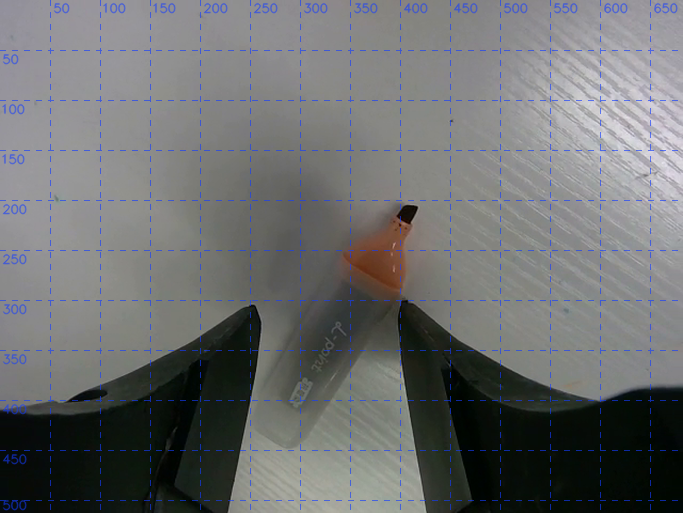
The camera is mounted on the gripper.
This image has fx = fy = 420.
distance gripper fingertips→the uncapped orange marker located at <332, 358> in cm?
1.6 centimeters.
